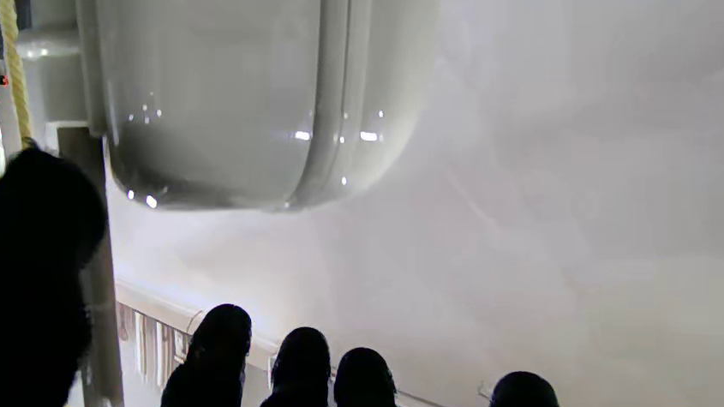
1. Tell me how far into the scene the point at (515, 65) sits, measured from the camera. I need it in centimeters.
40.2
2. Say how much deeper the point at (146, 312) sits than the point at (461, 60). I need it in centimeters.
28.7
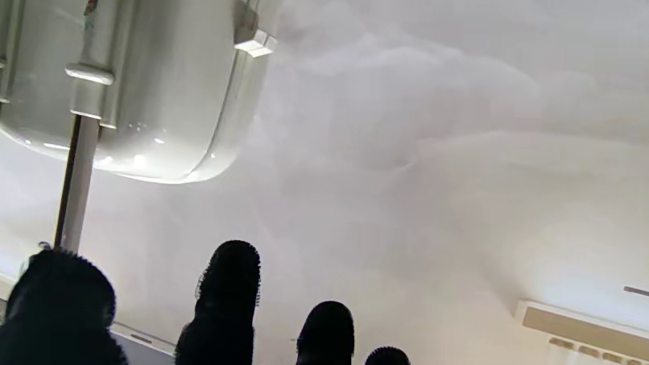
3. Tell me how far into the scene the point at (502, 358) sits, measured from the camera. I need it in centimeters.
47.1
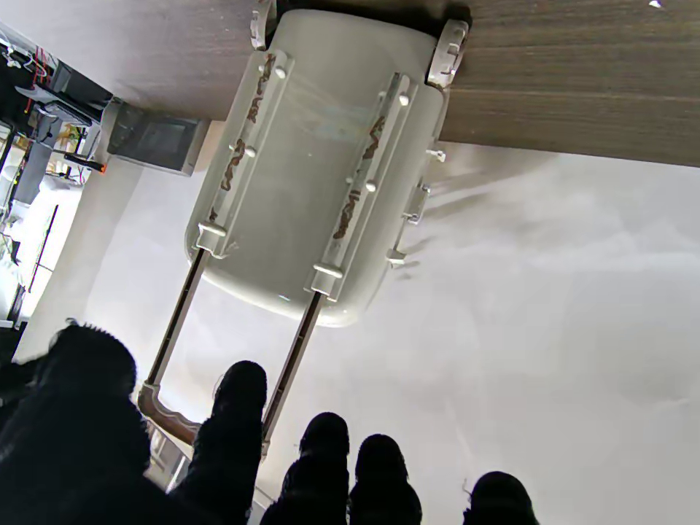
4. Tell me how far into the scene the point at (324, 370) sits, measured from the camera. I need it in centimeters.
51.1
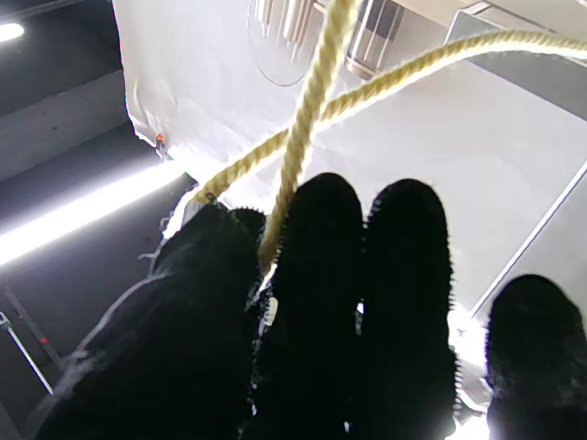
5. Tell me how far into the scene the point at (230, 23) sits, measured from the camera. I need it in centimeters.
76.7
